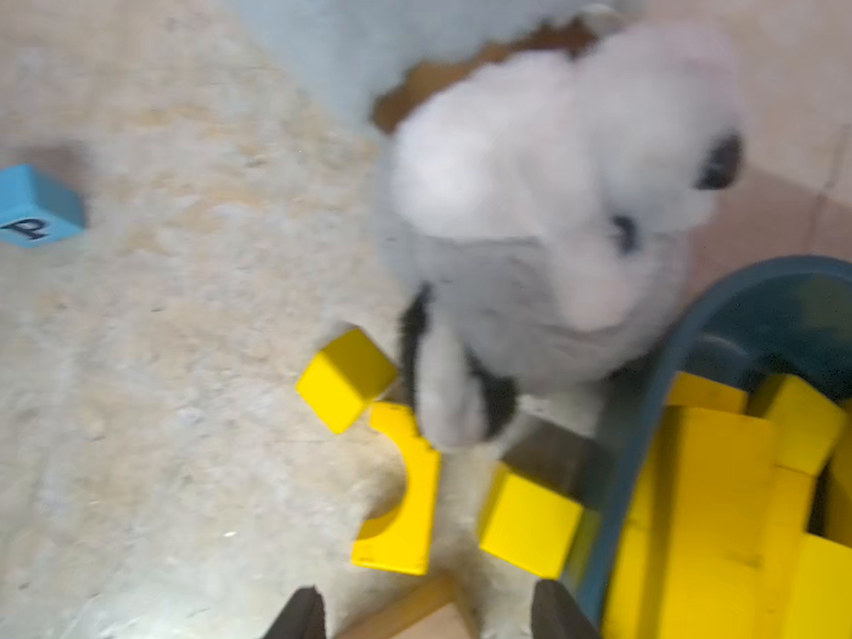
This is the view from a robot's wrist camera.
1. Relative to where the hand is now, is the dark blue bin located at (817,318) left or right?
right
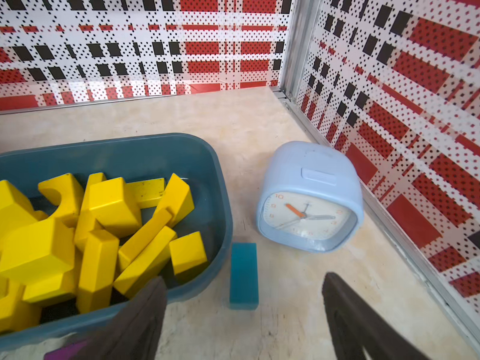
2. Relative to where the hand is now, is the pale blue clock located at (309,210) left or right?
right
